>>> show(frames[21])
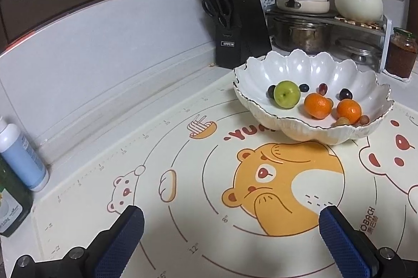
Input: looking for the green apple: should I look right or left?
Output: right
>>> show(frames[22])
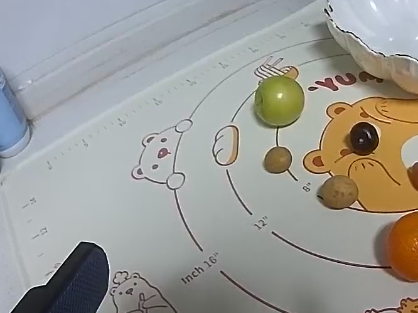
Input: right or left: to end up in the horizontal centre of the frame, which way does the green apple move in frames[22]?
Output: left
